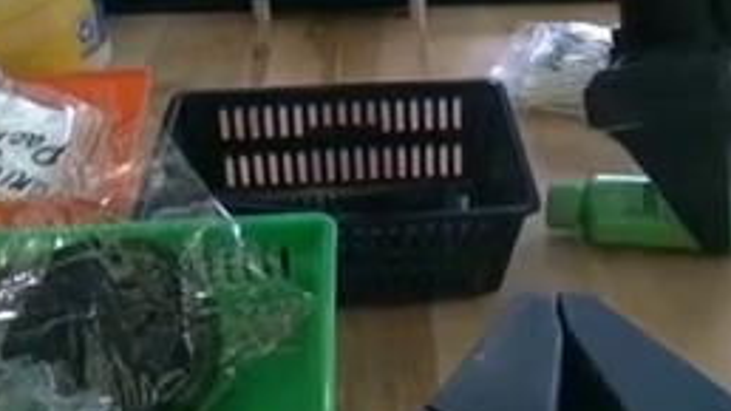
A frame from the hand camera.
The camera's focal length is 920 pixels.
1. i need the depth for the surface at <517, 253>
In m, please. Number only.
0.413
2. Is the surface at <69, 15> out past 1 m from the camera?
Nope.
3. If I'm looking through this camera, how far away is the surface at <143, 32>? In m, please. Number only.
0.630
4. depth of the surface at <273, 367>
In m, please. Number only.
0.344
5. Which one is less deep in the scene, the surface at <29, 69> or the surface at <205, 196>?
surface at <205, 196>
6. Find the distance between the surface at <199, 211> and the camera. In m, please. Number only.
0.352
